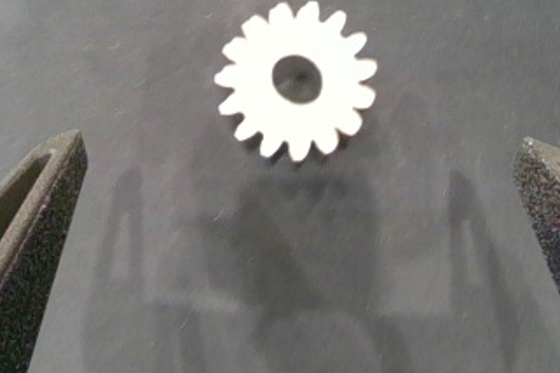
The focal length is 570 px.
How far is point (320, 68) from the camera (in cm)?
15.6
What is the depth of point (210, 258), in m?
0.176
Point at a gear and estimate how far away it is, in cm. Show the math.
Position in the image: (293, 40)
Endpoints: (242, 28), (350, 135)
Size in the image = √((350 - 242)² + (135 - 28)²) = 152 px
Physical size ≈ 4.2 cm
Depth = focal length × physical size / size in the image = 570 × 4.2 / 152 = 15.8 cm
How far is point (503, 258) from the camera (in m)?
0.177
